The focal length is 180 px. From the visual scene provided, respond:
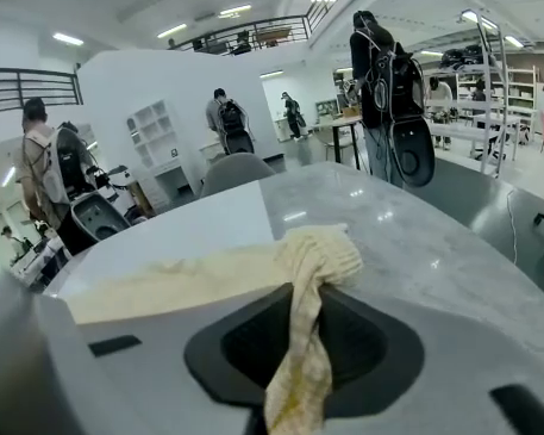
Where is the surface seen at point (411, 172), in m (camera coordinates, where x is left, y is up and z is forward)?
(-0.892, 0.277, 0.917)

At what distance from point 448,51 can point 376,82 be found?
67.21 inches

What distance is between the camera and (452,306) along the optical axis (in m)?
0.107

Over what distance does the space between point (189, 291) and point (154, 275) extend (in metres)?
0.108

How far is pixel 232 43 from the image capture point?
391.6 cm

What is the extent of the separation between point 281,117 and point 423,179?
5.473 m

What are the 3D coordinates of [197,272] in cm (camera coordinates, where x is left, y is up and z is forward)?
(11.5, -8.4, 27.1)

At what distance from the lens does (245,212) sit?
0.417 metres

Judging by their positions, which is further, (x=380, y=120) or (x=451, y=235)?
(x=380, y=120)

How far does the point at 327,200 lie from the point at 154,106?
416.2 cm

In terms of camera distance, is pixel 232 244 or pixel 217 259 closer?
pixel 217 259

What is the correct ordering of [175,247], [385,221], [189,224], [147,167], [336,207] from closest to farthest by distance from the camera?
[385,221], [336,207], [175,247], [189,224], [147,167]

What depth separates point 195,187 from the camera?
11.763 ft

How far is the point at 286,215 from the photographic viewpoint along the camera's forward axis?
1.158 ft

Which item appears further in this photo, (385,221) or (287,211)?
(287,211)

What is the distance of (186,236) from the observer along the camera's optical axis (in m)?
0.417

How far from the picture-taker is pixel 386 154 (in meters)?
0.980

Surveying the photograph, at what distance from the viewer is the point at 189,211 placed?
0.542 m

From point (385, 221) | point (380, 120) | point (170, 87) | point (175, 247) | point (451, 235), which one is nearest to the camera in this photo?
point (451, 235)

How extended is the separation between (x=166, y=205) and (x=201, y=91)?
2.376 m

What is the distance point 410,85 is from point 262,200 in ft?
3.668

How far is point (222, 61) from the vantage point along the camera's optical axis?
282.7cm

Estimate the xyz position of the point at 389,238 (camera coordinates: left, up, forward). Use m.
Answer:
(-0.156, -0.033, 0.209)
